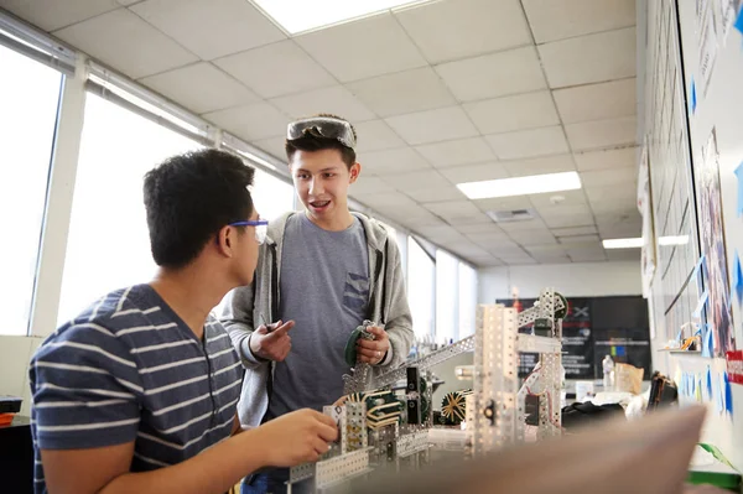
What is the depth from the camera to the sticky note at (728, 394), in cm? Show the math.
Edge pixels: (727, 372), (729, 415)
Actual span parallel to the image plane ≈ 9.2 cm
Span in pixels = √((729 − 727)² + (415 − 372)²) = 43 px
Focal length ≈ 530 px
Depth = focal length × actual span / span in pixels = 530 × 9.2 / 43 = 113.4 cm
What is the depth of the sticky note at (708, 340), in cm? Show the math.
Edge pixels: (707, 323), (707, 356)
Actual span parallel to the image plane ≈ 8.1 cm
Span in pixels = 356 − 323 = 33 px
Depth = focal length × actual span / span in pixels = 530 × 8.1 / 33 = 130.1 cm
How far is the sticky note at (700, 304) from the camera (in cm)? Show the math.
Edge pixels: (706, 291), (694, 318)
Actual span parallel to the image plane ≈ 7.8 cm
Span in pixels = √((706 − 694)² + (318 − 291)²) = 30 px
Depth = focal length × actual span / span in pixels = 530 × 7.8 / 30 = 137.8 cm
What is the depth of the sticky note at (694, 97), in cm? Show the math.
Edge pixels: (692, 78), (694, 113)
Actual span parallel to the image plane ≈ 8.8 cm
Span in pixels = √((694 − 692)² + (113 − 78)²) = 35 px
Depth = focal length × actual span / span in pixels = 530 × 8.8 / 35 = 133.3 cm
